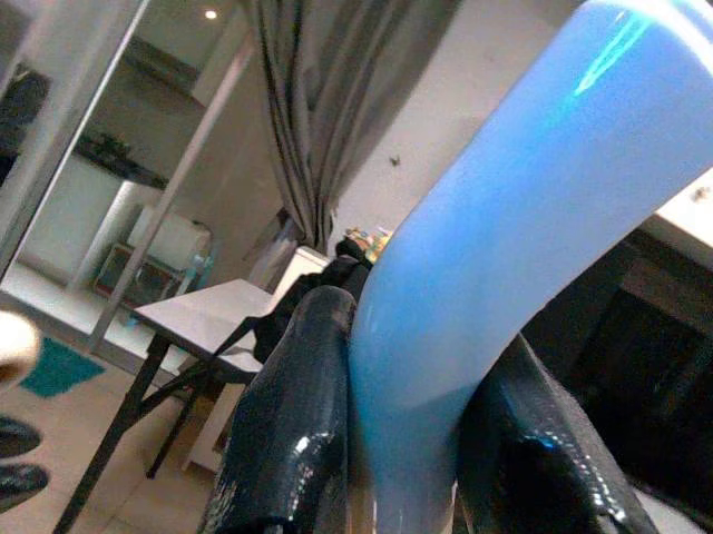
Query: What is the distance between the camera and the point at (583, 254)? Use inches.
Result: 2.4
Query: Range to the blue handle located at (501, 245)? Use inches.
Result: 2.3
Query: is the point at (168, 308) nearer to camera compared to the point at (372, 404)
Result: No.
Query: What's the length of the vector from the blue handle located at (501, 245) to the point at (583, 254)? Use inches.
Result: 0.5
Query: Is the point at (477, 368) more distant from the camera than 4 in?
Result: No.
Query: camera to the point at (431, 257) distance pls
Use inches.
Result: 2.4
